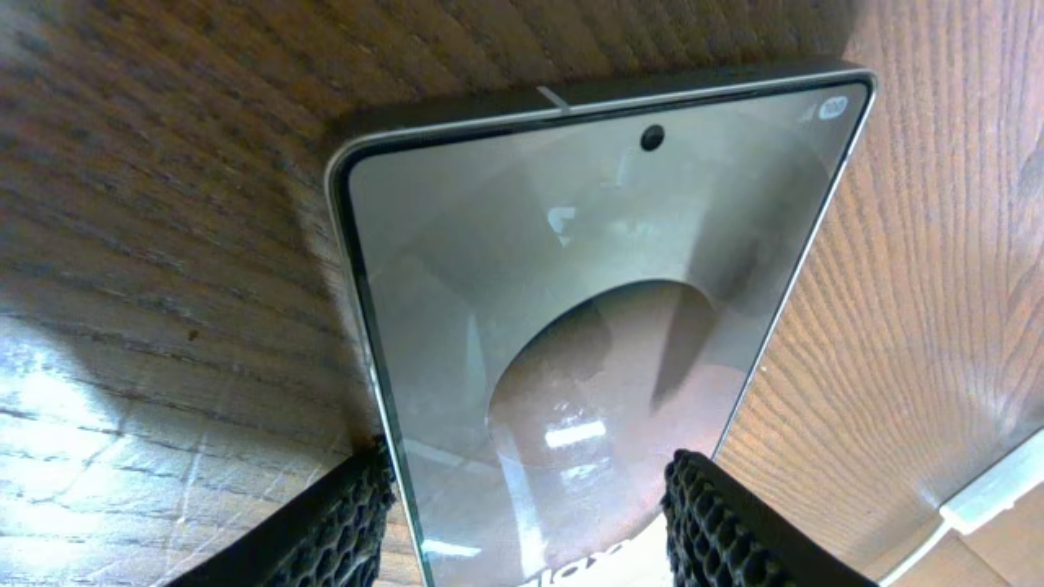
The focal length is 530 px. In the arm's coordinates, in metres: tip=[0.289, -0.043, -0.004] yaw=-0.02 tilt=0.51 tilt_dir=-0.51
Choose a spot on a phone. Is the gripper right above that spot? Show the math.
Phone: pixel (578, 220)
Spot straight below the gripper: (507, 457)
Offset right in the picture ≈ 0.010 m
Offset up in the picture ≈ 0.049 m
Picture right, in the arm's axes = (cos(yaw), sin(yaw)) = (cos(-0.02), sin(-0.02)) = (1.000, -0.020)
Picture up, in the arm's axes = (-sin(yaw), cos(yaw)) = (0.020, 1.000)
Move = offset right × picture right + offset up × picture up = 0.010 × (1.000, -0.020) + 0.049 × (0.020, 1.000) = (0.011, 0.049) m
Target = tip + move = (0.289, -0.043) + (0.011, 0.049) = (0.300, 0.006) m
Length of the move = √(0.011² + 0.049²) = 0.050 m
Lined up (within 0.02 m)? 0.050 ≥ 0.02, so no
